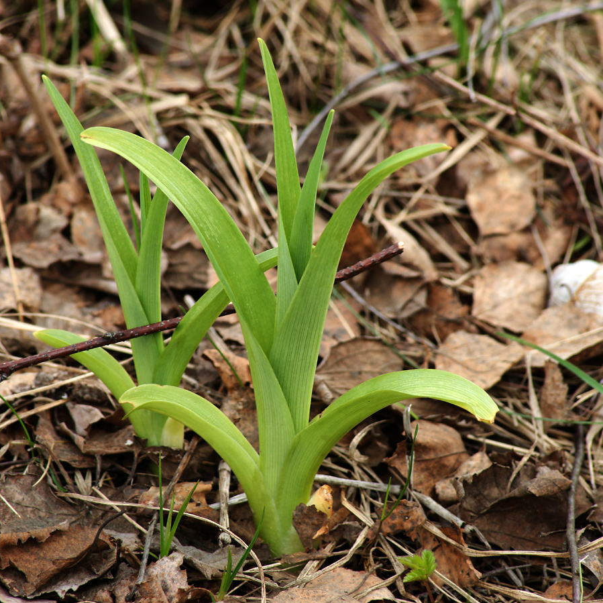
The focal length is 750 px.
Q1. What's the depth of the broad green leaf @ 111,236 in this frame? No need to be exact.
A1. 32 centimeters

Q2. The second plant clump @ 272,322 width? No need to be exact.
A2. 17 centimeters

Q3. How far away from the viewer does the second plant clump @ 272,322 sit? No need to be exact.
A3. 30 centimeters

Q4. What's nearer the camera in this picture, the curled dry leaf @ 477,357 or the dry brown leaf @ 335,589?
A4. the dry brown leaf

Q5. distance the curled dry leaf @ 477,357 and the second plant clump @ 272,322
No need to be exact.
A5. 18 centimeters

